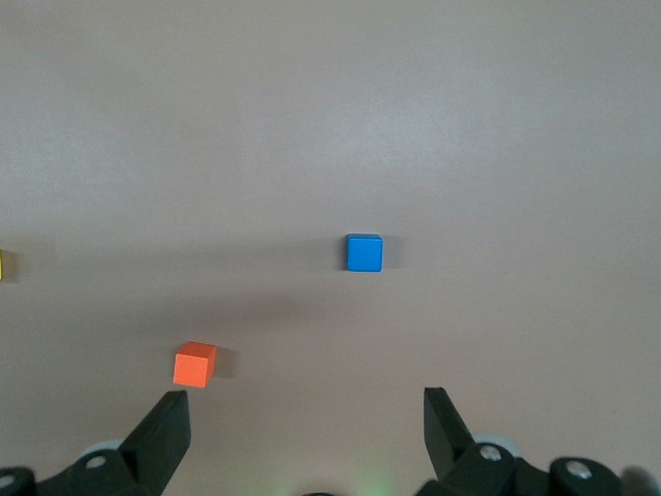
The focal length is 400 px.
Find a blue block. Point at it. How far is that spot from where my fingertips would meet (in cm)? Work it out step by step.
Where the fingertips would meet: at (306, 395), depth ~ 16.4 cm
Blue block: at (364, 247), depth ~ 57.6 cm
Forward = object depth - fingertip depth = 57.6 - 16.4 = 41.2 cm
Right of the fingertips ~ 5.5 cm
Down from the fingertips ~ -6.3 cm
Straight-line distance = sqrt(forward**2 + right**2 + down**2) = sqrt(41.2**2 + 5.5**2 + (-6.3)**2) = 42.0 cm
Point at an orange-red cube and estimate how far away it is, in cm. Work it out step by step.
Position in the image: (196, 357)
Opposite edges: (192, 385), (197, 343)
Span in pixels = sqrt((197 - 192)**2 + (385 - 343)**2) = 42 px
Physical span ~ 6.5 cm
Distance from the camera = focal length * physical span / span in pixels = 400 * 6.5 / 42 = 61.9 cm
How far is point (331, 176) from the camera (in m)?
0.608
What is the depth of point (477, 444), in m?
0.110
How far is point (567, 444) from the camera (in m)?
0.682
